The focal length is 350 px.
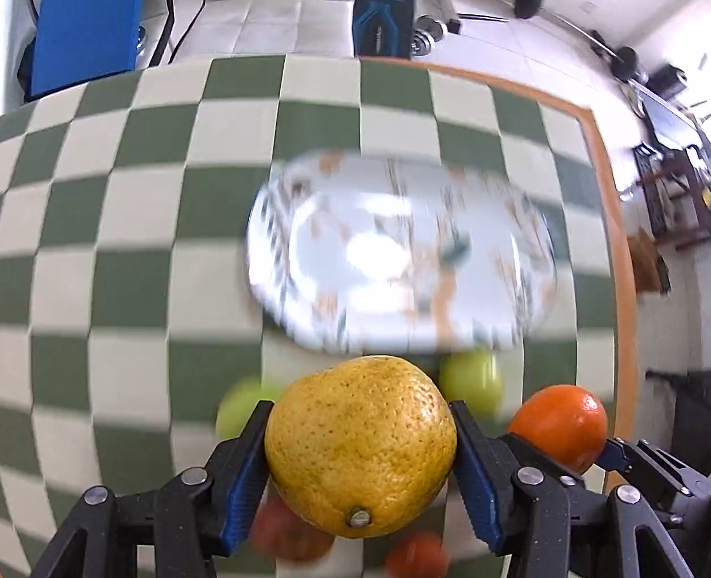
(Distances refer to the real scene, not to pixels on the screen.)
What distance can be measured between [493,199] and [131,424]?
0.380m

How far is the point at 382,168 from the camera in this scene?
28.7 centimetres

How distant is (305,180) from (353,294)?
10.1 centimetres

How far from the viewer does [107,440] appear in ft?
0.738

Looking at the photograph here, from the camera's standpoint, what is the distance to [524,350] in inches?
12.21

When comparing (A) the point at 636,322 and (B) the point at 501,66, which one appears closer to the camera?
(A) the point at 636,322

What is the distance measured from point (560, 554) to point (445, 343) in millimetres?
228

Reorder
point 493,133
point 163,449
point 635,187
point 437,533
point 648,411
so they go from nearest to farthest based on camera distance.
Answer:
point 163,449 < point 437,533 < point 493,133 < point 648,411 < point 635,187

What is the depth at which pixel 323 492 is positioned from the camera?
79 mm

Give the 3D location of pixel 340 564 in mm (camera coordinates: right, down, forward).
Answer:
(-14, 245, 244)

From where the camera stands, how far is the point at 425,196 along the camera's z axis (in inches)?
11.91

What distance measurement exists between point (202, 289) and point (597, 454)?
11.66 inches

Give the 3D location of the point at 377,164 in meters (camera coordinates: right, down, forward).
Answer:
(0.018, -0.106, 0.285)

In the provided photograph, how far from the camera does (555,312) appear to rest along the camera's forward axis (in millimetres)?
324

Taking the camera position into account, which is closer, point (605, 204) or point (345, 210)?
point (345, 210)

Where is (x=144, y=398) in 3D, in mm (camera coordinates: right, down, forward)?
(-173, 86, 240)

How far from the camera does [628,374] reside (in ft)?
1.102

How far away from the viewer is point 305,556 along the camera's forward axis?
0.646 ft

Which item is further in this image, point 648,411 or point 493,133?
point 648,411

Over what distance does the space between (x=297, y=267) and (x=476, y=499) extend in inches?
8.76

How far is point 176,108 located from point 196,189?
0.333ft

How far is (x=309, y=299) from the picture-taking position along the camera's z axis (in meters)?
0.268

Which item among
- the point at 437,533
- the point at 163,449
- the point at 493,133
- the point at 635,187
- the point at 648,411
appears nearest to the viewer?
the point at 163,449
